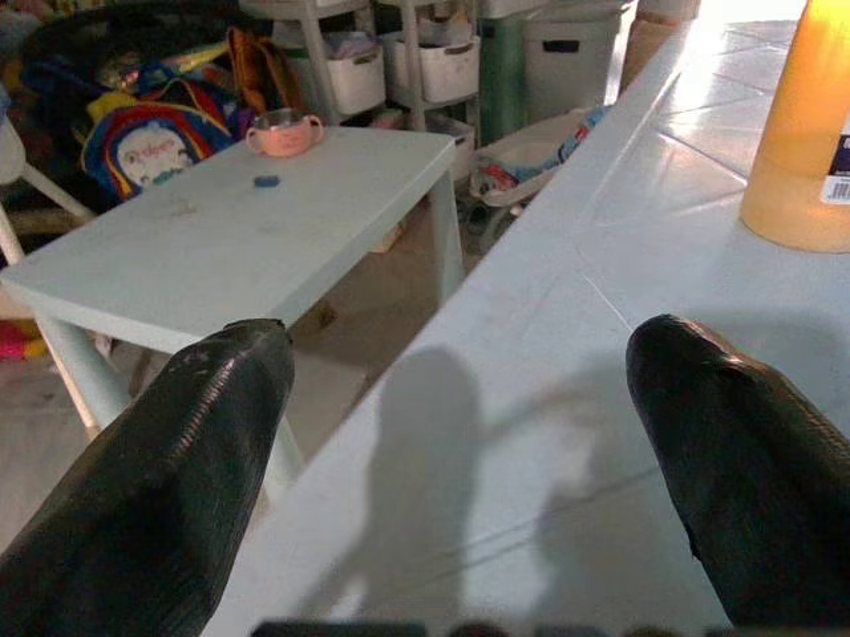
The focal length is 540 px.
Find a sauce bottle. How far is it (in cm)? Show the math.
Pixel: (804, 133)
Endpoints: (794, 35), (794, 247)
Apparent span = 247 - 35 = 212 px
Actual span ≈ 7.8 cm
Distance from the camera = focal length * actual span / apparent span = 540 * 7.8 / 212 = 19.9 cm
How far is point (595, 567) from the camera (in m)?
0.119
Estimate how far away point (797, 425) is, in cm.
6.4
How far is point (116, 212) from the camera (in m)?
0.972
